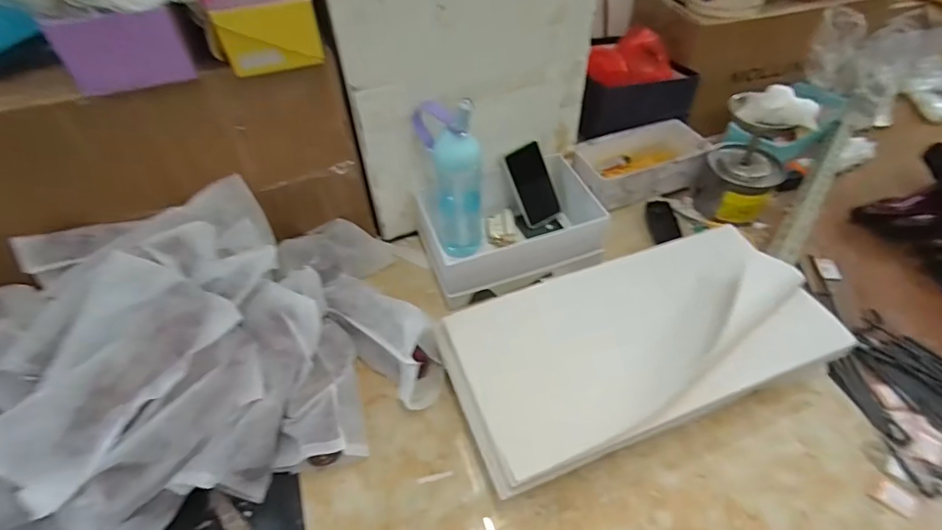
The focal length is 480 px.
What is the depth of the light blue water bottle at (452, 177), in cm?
83.7
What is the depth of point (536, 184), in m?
0.921
